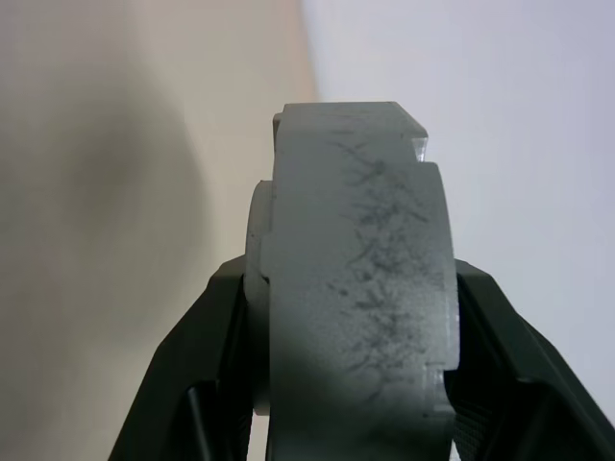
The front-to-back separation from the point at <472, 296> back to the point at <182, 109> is 12.3 centimeters.
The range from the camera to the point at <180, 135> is 18.7 centimeters.
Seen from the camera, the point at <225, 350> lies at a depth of 6.0 centimeters.
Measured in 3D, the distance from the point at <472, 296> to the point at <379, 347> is 2.1 centimeters.
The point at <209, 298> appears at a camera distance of 7.1 centimeters.
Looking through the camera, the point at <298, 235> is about 6.4 centimeters away.
